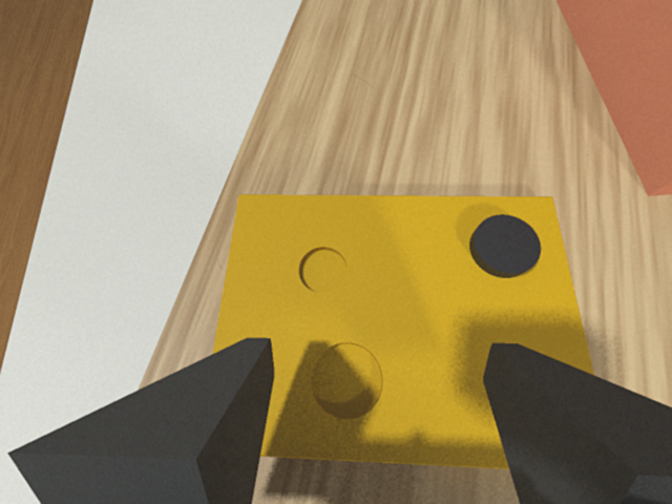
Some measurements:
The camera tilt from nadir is 22 deg.
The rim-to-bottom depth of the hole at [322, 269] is 0.004 metres.
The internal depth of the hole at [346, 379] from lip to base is 0.005 metres.
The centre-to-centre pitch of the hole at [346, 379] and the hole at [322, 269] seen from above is 0.046 metres.
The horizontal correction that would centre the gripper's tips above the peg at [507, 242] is 0.074 metres.
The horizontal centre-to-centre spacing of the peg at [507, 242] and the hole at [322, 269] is 0.078 metres.
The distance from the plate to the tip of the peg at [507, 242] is 0.007 metres.
